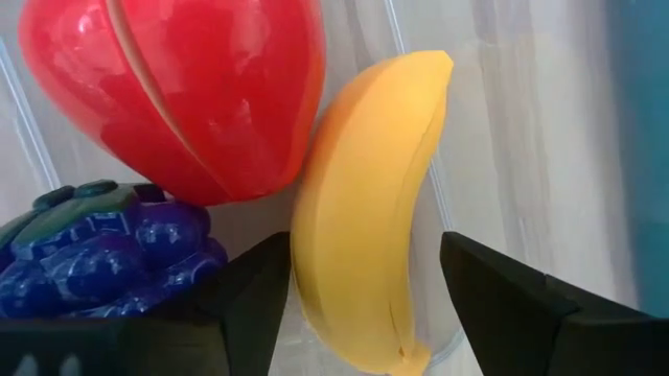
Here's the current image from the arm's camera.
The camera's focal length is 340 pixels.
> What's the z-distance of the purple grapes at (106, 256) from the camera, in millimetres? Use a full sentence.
The purple grapes at (106, 256) is at a depth of 63 mm.
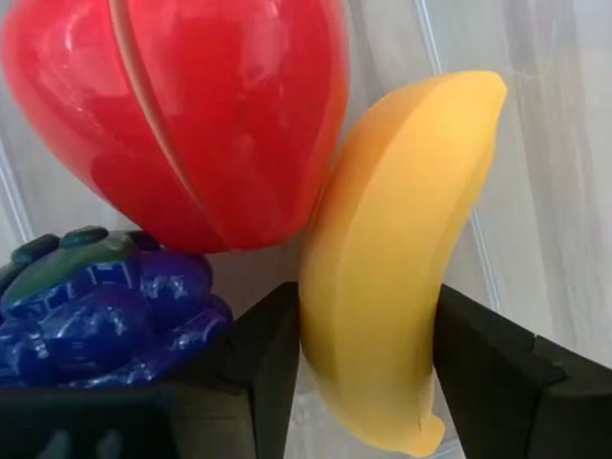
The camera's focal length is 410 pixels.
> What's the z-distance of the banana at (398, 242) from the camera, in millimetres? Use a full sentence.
The banana at (398, 242) is at a depth of 86 mm.
